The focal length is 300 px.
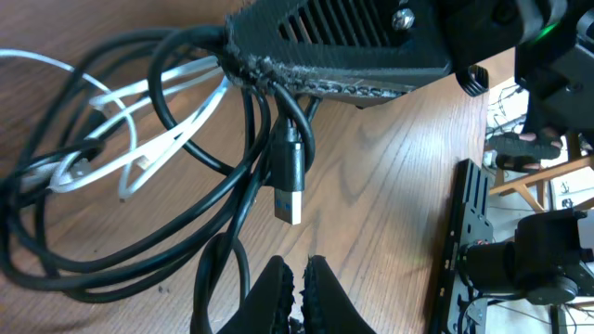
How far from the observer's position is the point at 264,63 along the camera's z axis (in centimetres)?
9.0

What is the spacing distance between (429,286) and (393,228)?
3.55 inches

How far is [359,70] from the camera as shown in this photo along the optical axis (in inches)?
3.94

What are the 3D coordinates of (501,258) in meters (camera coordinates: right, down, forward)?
(0.249, 0.112, 0.367)

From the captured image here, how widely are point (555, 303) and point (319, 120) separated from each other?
0.337 meters

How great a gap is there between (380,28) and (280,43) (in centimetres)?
3.9

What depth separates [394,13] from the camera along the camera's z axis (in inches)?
4.17

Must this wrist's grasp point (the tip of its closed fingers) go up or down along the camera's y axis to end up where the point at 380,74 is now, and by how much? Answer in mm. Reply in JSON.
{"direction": "up", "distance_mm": 66}

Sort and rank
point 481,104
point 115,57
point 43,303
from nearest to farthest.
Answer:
point 43,303
point 115,57
point 481,104

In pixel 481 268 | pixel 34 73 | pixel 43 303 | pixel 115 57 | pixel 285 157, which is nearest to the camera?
pixel 285 157

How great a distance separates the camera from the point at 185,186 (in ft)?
0.942

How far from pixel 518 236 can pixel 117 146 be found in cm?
44.7

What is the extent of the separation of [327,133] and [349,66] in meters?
0.308

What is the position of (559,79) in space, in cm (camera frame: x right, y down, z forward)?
(14.2, -4.8, 16.3)

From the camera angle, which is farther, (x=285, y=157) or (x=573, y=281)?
(x=573, y=281)

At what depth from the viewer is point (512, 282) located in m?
0.353

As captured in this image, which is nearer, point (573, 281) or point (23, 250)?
point (23, 250)

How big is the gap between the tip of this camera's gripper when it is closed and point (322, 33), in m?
0.079

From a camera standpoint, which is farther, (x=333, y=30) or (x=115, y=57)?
(x=115, y=57)

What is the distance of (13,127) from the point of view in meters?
0.236

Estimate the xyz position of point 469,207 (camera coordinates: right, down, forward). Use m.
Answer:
(0.265, 0.062, 0.467)

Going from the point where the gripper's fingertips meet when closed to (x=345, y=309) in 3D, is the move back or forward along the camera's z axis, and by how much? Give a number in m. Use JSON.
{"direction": "back", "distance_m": 0.033}

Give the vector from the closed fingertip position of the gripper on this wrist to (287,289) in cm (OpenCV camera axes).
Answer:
(-0.2, -0.1, -1.5)

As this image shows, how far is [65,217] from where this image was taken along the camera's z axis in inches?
9.16

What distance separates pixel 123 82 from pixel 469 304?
1.551ft

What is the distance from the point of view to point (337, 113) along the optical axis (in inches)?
16.97

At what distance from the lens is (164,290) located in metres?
0.250
